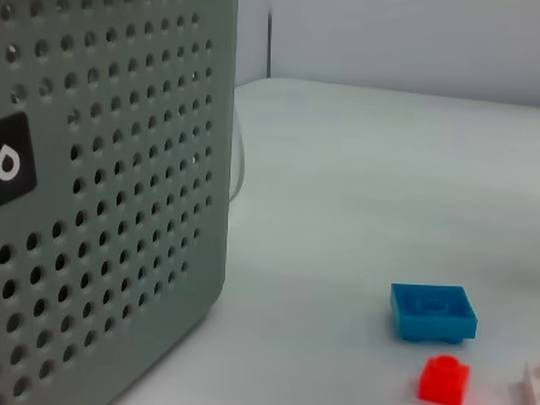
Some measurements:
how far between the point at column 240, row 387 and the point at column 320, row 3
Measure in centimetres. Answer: 60.0 cm
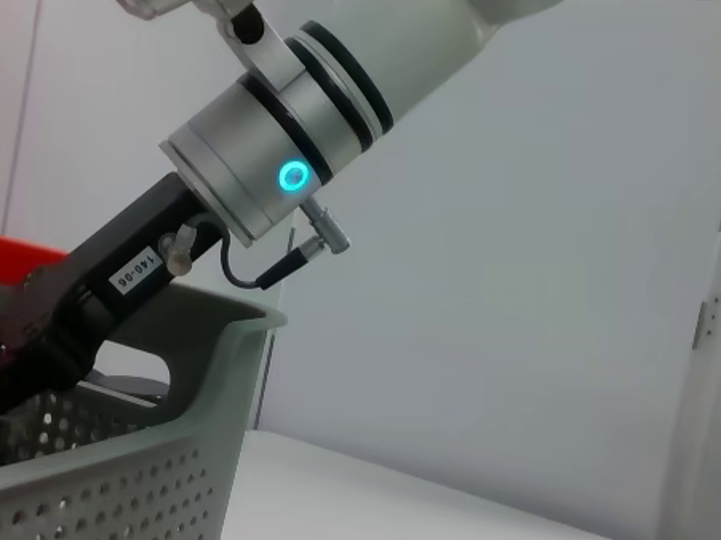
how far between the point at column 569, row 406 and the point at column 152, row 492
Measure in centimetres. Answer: 60.5 cm
